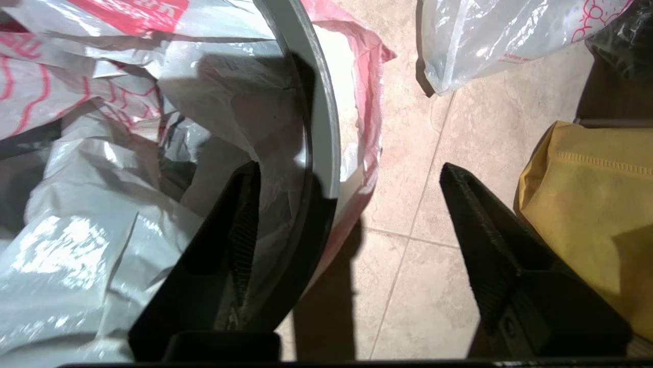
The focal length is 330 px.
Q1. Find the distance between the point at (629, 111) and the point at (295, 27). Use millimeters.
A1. 580 millimeters

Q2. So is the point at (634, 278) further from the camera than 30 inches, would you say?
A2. No

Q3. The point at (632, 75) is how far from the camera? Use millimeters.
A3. 458 millimeters

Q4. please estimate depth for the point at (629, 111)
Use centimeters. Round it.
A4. 48 centimeters

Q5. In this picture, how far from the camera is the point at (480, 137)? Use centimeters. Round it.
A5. 47 centimeters

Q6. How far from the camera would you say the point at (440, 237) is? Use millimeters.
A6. 490 millimeters

